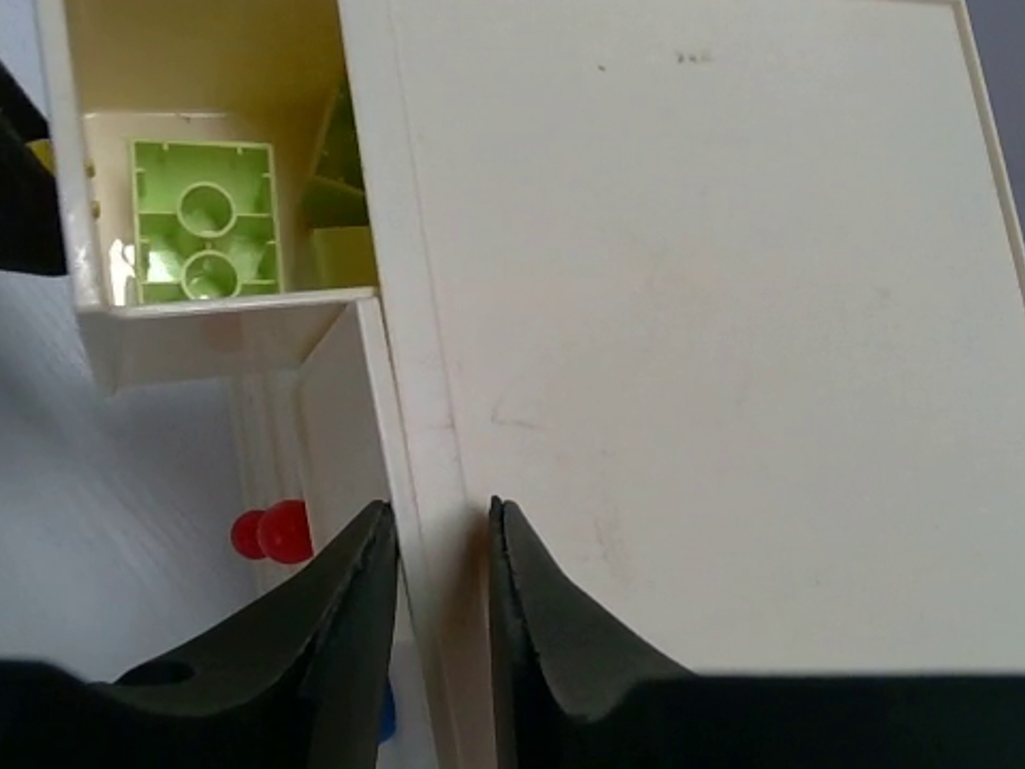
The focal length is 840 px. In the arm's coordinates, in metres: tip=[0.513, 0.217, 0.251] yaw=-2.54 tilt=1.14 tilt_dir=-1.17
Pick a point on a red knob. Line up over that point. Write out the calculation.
Red knob: pixel (274, 532)
Spot straight below the gripper: (441, 520)
Offset right in the picture ≈ -0.012 m
Offset up in the picture ≈ 0.006 m
Picture right, in the arm's axes = (cos(yaw), sin(yaw)) = (cos(-2.54), sin(-2.54)) = (-0.824, -0.566)
Picture up, in the arm's axes = (-sin(yaw), cos(yaw)) = (0.566, -0.824)
Move = offset right × picture right + offset up × picture up = -0.012 × (-0.824, -0.566) + 0.006 × (0.566, -0.824) = (0.013, 0.002) m
New position = tip + move = (0.513, 0.217) + (0.013, 0.002) = (0.526, 0.219) m
Length of the move = √(0.013² + 0.002²) = 0.013 m
Lined up before moving (within 0.02 m)? 0.013 < 0.02, so yes
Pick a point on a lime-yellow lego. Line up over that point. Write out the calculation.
Lime-yellow lego: pixel (201, 218)
Spot straight below the gripper: (441, 520)
Offset right in the picture ≈ -0.042 m
Offset up in the picture ≈ 0.064 m
Picture right, in the arm's axes = (cos(yaw), sin(yaw)) = (cos(-2.54), sin(-2.54)) = (-0.824, -0.566)
Picture up, in the arm's axes = (-sin(yaw), cos(yaw)) = (0.566, -0.824)
Move = offset right × picture right + offset up × picture up = -0.042 × (-0.824, -0.566) + 0.064 × (0.566, -0.824) = (0.071, -0.029) m
New position = tip + move = (0.513, 0.217) + (0.071, -0.029) = (0.584, 0.188) m
Length of the move = √(0.071² + (-0.029)²) = 0.077 m
Lined up before moving (within 0.02 m)? 0.077 ≥ 0.02, so no
